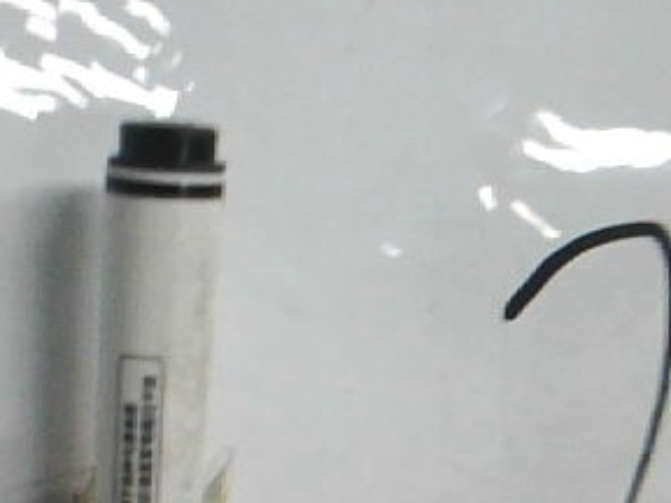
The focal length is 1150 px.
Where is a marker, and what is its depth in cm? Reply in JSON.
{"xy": [161, 208], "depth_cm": 14.6}
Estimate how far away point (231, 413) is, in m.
0.18
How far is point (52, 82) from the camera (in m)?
0.16
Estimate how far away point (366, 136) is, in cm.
18.1
